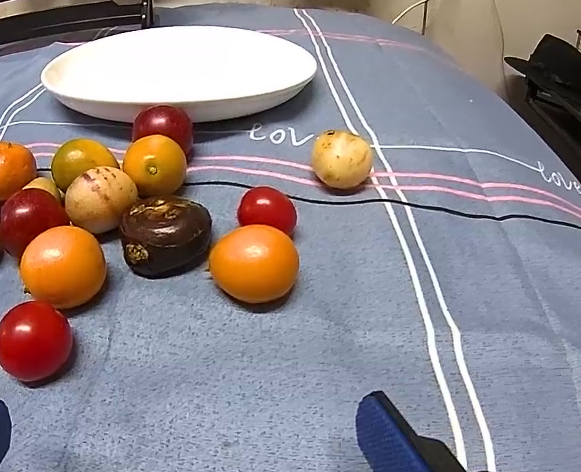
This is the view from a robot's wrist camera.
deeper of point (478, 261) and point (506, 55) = point (506, 55)
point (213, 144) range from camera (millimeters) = 290
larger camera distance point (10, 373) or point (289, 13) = point (289, 13)
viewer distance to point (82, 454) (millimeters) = 118
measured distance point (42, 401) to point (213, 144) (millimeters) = 210
